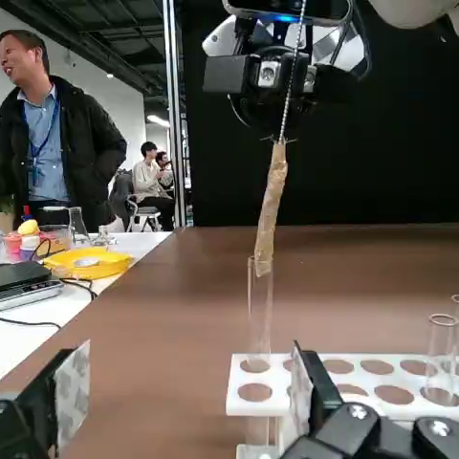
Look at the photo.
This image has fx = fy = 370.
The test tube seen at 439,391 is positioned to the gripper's right.
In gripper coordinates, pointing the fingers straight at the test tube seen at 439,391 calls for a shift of 6.0 inches right and 2.3 inches down.
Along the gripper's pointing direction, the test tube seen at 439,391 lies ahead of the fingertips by 2.9 inches.
